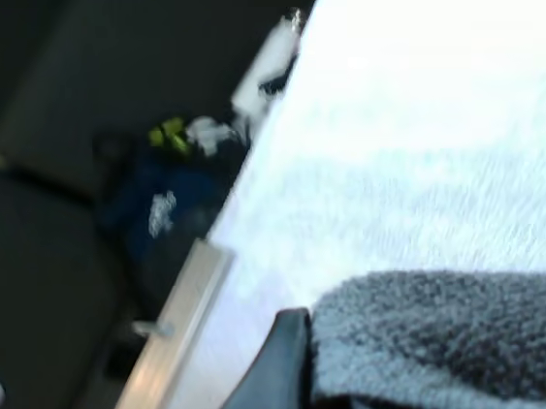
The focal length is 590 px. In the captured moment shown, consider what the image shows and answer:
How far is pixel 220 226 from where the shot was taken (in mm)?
745

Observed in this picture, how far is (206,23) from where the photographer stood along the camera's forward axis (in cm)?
139.3

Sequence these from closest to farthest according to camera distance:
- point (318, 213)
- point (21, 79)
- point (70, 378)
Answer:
point (318, 213), point (21, 79), point (70, 378)

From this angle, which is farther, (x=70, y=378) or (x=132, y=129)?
(x=70, y=378)

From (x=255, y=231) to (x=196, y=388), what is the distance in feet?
0.608

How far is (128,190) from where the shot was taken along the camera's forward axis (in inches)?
60.35

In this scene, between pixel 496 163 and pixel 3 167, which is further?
pixel 3 167

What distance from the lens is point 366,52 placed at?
0.678 metres

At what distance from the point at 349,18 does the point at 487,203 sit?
356 millimetres

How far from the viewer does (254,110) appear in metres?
1.383

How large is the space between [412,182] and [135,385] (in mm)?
428

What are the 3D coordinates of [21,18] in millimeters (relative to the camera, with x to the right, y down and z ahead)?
(-538, -399, 1305)

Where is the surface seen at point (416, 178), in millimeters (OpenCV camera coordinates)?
(132, -24, 539)

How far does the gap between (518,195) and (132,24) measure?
1.113 metres

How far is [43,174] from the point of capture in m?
1.504

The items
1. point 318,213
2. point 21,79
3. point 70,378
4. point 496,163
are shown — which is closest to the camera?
point 496,163

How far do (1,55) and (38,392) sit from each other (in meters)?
0.983

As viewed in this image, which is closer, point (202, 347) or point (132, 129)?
point (202, 347)

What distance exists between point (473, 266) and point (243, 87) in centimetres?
107.0

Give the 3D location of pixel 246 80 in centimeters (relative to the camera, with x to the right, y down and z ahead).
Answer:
(-6.3, -30.1, 144.8)

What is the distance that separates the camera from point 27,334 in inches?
65.83

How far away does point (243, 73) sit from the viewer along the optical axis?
151.1 centimetres

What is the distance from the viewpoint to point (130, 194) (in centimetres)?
152.3
